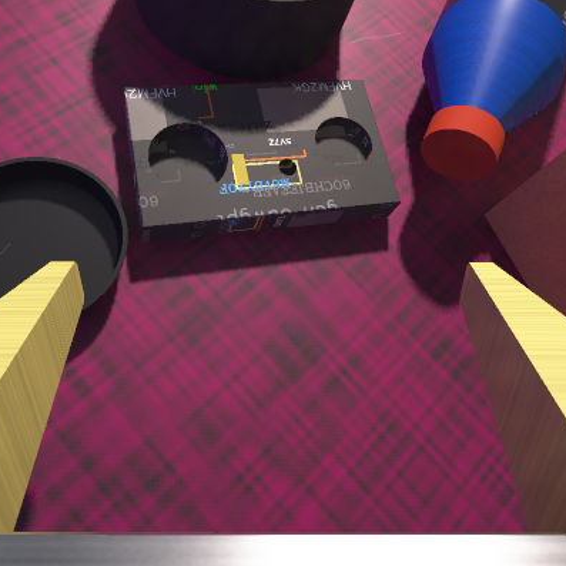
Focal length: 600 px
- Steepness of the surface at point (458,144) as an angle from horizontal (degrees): 90 degrees
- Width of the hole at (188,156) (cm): 3.0cm
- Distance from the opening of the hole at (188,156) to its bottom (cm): 1.0cm
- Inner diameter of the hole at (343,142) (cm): 2.5cm
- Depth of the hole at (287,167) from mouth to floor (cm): 0.4cm
